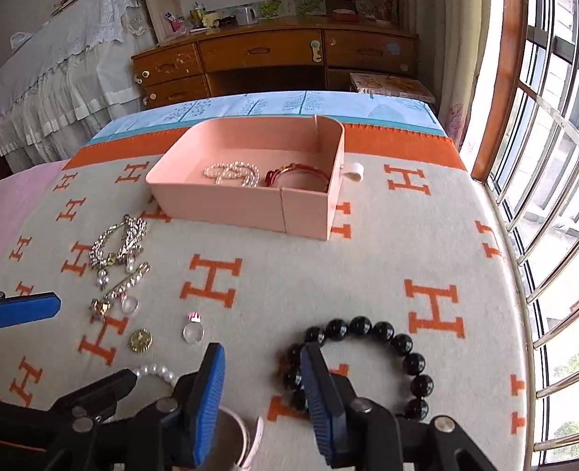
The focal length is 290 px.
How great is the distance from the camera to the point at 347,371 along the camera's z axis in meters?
0.163

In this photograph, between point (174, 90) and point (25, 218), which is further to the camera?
point (174, 90)

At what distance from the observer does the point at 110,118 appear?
112.1 cm

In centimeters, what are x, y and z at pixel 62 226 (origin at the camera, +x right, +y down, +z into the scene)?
(-30.2, -2.5, 29.5)

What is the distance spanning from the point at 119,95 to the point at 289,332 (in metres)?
1.426

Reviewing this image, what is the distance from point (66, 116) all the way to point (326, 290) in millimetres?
1664

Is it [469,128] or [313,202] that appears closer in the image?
[313,202]

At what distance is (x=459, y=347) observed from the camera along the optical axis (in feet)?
0.537

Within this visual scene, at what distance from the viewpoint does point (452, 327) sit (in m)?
0.174

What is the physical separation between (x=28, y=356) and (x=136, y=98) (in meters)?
1.375

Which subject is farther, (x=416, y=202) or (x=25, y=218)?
(x=25, y=218)

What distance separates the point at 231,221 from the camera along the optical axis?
0.821 ft

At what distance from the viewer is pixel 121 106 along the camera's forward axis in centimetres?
111.4

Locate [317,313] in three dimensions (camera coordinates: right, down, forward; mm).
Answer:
(20, 54, 191)

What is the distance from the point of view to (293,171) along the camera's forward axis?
293 millimetres

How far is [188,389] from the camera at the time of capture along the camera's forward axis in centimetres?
7.8

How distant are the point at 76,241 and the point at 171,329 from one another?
0.195 metres
